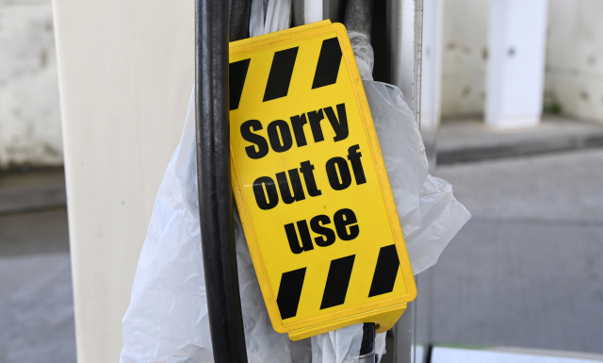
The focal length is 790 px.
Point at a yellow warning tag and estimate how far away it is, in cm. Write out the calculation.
Location: (314, 185)
Edge pixels: (280, 32), (345, 323)
Apparent size = sqrt((345 - 280)^2 + (323 - 32)^2) = 298 px
True size: about 24.5 cm
Depth = focal length * true size / apparent size = 790 * 24.5 / 298 = 64.9 cm
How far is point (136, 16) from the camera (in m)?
0.789
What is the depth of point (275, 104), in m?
0.652
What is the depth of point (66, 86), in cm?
80.1
